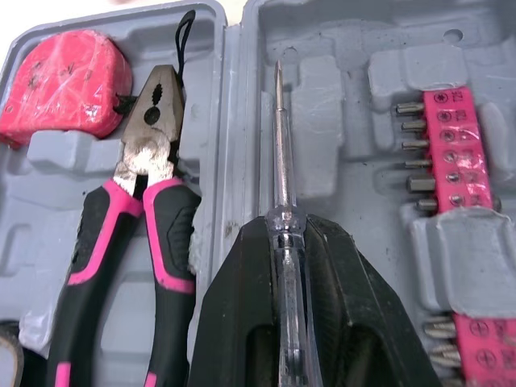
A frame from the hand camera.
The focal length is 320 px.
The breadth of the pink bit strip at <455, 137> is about 1.7 cm.
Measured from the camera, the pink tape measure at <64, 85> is 14.8 cm away.
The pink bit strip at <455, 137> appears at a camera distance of 10.6 cm.
